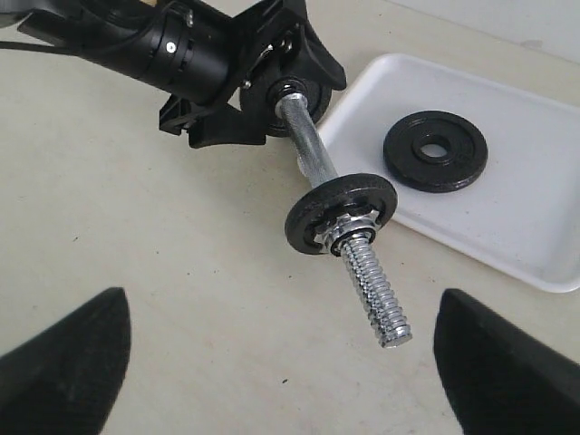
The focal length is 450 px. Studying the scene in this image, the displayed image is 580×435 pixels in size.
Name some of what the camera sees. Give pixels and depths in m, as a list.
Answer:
- end plate (283, 94): 0.417 m

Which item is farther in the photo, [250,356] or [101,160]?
[101,160]

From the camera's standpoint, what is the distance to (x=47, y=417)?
0.063m

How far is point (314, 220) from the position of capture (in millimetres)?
319

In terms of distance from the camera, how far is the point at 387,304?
0.950ft

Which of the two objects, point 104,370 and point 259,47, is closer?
point 104,370

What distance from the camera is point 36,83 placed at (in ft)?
1.899

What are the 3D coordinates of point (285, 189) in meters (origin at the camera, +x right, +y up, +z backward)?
(-0.003, 0.009, -0.439)

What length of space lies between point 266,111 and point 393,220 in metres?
0.157

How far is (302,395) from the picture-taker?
0.332m

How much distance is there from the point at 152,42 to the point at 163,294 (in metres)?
0.212

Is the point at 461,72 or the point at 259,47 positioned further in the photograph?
the point at 461,72

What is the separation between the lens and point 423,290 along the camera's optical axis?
14.42 inches

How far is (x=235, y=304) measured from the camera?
37.8cm

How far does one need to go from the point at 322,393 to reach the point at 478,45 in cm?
43.0

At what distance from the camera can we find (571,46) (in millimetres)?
488

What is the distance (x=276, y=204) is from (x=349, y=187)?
133 mm

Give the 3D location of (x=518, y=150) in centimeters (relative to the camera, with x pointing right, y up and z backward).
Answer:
(22.3, 4.7, -43.5)
